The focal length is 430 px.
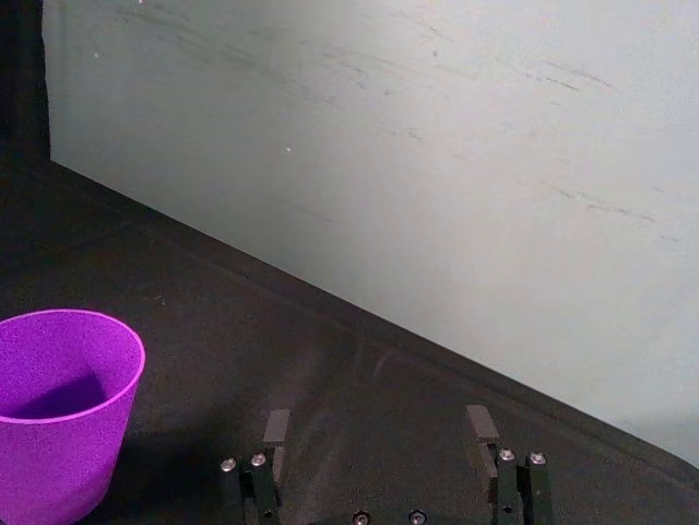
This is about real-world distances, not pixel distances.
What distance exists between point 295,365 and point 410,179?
411 millimetres

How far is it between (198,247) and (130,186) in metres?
0.516

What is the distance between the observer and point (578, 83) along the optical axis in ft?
1.791

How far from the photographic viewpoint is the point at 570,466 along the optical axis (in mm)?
328

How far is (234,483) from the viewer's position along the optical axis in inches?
5.03

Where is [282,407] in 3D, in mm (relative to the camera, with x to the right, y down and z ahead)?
(-45, 98, 292)

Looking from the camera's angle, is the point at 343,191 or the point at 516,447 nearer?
the point at 516,447

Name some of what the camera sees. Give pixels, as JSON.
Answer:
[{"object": "cup", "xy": [60, 410]}]

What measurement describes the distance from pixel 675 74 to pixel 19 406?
691 millimetres

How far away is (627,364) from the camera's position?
0.653 metres

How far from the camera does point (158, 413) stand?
264 mm

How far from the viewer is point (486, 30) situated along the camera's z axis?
559 millimetres

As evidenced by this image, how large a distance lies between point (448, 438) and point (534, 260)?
40.9 cm

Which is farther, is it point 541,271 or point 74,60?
point 74,60

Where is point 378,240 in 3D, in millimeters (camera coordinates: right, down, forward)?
(49, -38, 710)

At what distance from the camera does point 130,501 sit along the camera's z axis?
0.217 meters

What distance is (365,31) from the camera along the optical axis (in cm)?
60.6
